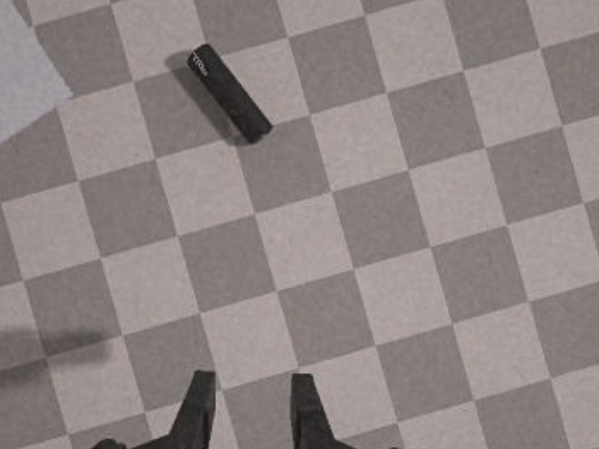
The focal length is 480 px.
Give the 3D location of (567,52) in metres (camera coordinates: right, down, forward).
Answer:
(0.132, -0.085, 0.264)

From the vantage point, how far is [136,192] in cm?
23.6

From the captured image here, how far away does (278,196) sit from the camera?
0.243 metres

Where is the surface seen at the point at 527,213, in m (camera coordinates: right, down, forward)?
(0.113, -0.004, 0.256)

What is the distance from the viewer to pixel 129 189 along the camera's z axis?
0.772ft

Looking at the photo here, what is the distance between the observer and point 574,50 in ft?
0.866

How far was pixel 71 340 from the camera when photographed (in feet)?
0.744

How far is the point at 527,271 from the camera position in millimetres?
253

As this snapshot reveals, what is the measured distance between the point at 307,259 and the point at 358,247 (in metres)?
0.026

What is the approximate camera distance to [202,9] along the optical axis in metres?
0.246

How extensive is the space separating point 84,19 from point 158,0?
0.124ft

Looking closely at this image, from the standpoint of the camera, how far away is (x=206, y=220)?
0.238m
